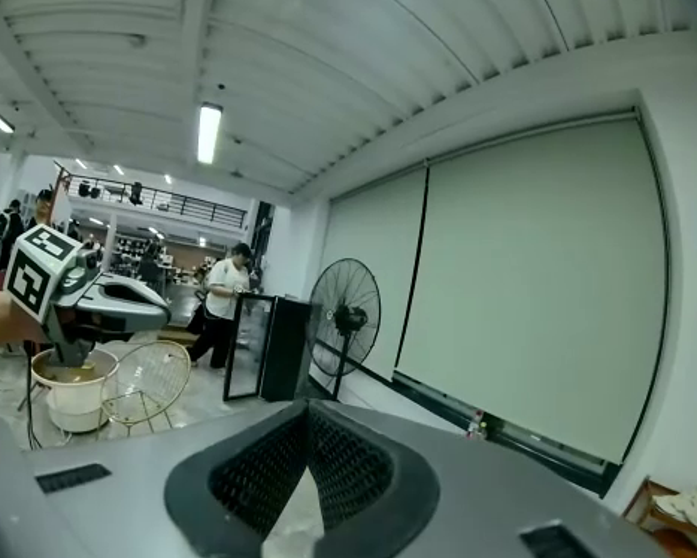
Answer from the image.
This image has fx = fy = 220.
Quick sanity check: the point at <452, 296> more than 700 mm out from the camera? Yes.
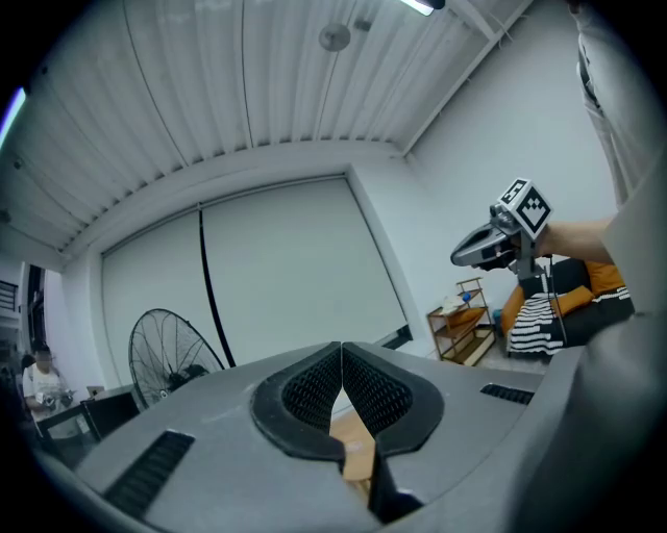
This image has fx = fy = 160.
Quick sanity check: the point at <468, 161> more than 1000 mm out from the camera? Yes.
